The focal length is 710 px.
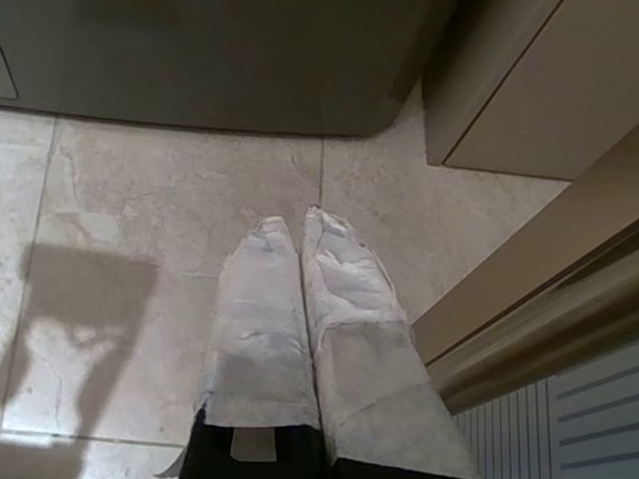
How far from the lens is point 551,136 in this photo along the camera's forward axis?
833mm

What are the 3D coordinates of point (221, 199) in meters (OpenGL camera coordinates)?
(-0.119, 0.049, -0.844)

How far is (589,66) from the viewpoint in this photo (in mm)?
721

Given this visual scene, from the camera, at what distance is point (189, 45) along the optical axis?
0.71 meters

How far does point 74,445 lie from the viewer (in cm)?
71.1

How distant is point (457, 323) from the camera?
0.47 metres

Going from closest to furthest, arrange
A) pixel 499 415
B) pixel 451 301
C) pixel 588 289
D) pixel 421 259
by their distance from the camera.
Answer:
pixel 588 289 < pixel 499 415 < pixel 451 301 < pixel 421 259

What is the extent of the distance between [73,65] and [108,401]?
1.180ft

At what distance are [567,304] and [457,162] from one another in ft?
2.28

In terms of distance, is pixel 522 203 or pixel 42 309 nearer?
pixel 42 309

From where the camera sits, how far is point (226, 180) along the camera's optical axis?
0.85 m

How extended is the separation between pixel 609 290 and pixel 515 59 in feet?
1.85

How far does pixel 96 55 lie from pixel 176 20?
109 millimetres

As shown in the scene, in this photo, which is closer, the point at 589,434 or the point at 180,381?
the point at 589,434

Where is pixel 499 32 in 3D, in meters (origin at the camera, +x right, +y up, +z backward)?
(0.170, 0.200, -0.720)

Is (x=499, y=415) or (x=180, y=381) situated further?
(x=180, y=381)

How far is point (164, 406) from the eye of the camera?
742mm

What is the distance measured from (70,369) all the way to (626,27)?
63.1 centimetres

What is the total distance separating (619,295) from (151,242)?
675mm

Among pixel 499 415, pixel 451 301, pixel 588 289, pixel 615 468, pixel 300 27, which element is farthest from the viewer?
pixel 300 27

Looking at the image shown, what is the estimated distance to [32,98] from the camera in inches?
31.53

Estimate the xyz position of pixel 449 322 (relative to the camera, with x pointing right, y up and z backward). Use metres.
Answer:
(0.083, -0.055, -0.481)

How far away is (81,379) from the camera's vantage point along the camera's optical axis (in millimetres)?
737
